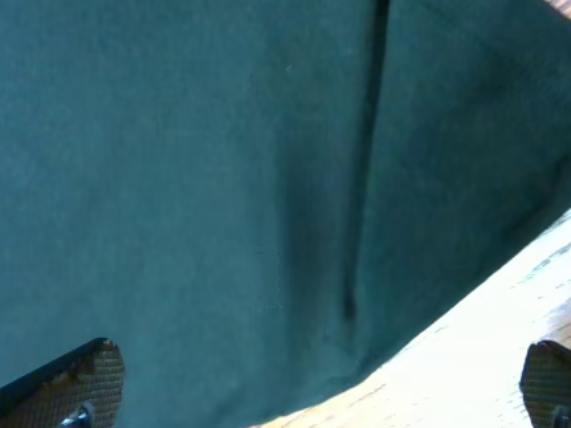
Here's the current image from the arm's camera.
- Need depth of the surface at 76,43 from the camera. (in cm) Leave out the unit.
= 17.9
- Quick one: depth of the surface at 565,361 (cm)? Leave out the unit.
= 7.7
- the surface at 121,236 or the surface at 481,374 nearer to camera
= surface at 481,374
